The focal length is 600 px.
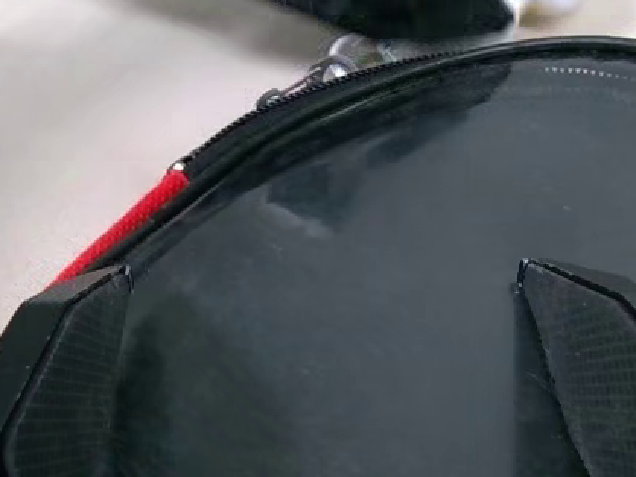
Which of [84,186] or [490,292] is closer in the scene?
[490,292]

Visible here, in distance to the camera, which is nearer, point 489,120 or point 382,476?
point 382,476

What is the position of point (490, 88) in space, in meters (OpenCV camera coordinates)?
(0.037, -0.032, 0.132)

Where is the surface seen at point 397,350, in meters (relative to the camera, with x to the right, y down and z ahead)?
(0.013, 0.019, 0.103)

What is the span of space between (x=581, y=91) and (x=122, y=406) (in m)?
0.114

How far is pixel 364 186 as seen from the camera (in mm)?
120

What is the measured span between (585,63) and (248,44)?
0.091 metres

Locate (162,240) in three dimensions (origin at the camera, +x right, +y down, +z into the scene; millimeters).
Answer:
(-30, 0, 111)

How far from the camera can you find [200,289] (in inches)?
4.22

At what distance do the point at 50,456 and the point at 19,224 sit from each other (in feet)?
0.319

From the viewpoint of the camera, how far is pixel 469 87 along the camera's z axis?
0.432 ft

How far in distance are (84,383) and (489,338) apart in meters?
0.066

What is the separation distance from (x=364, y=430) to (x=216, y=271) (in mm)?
38

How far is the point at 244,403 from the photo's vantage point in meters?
0.097

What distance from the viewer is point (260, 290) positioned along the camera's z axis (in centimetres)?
10.8

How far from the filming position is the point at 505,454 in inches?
3.73

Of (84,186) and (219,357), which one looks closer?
(219,357)

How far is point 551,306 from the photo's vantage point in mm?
96

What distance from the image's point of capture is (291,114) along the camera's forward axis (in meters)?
0.121

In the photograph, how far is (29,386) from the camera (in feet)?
0.202

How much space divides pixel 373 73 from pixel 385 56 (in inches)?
0.91
